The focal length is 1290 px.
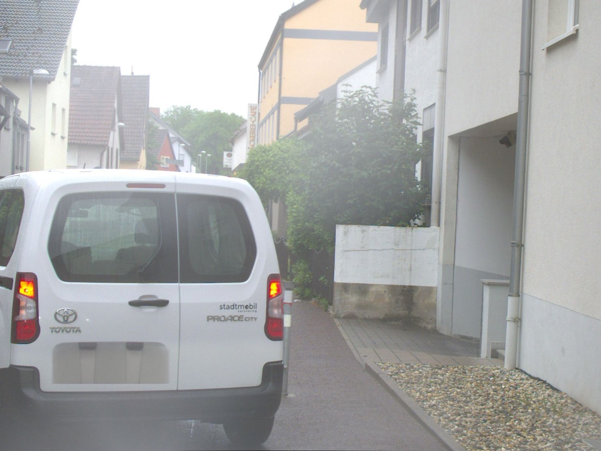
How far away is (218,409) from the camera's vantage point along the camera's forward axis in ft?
24.6

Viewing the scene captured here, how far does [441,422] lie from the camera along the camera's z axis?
9.56 meters

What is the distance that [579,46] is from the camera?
11174mm

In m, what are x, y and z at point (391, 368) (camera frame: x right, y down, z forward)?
(0.90, 1.41, 12.75)

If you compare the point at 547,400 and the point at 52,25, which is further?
the point at 52,25

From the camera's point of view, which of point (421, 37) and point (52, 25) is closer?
point (421, 37)

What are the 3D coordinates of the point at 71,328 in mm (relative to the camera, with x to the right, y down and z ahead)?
(-1308, 583, 7330)

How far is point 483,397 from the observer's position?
1090 cm

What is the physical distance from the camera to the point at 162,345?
24.4 feet

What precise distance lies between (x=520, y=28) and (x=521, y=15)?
0.46 ft

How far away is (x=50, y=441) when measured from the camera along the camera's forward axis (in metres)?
7.31

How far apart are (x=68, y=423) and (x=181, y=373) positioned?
702 mm

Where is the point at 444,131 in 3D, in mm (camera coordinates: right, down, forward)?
(2261, -1472, 20299)

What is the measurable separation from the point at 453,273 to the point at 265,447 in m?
11.0

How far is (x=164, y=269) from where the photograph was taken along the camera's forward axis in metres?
7.48

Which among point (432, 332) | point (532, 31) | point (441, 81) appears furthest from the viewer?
point (441, 81)

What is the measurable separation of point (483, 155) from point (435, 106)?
303 centimetres

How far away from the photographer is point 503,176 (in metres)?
18.4

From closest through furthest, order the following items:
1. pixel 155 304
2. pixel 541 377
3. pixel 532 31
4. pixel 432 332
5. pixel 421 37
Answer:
pixel 155 304 → pixel 541 377 → pixel 532 31 → pixel 432 332 → pixel 421 37

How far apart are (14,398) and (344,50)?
46.7 metres

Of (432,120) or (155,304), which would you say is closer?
(155,304)

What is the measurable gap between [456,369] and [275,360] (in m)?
5.27

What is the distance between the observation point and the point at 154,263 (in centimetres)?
750
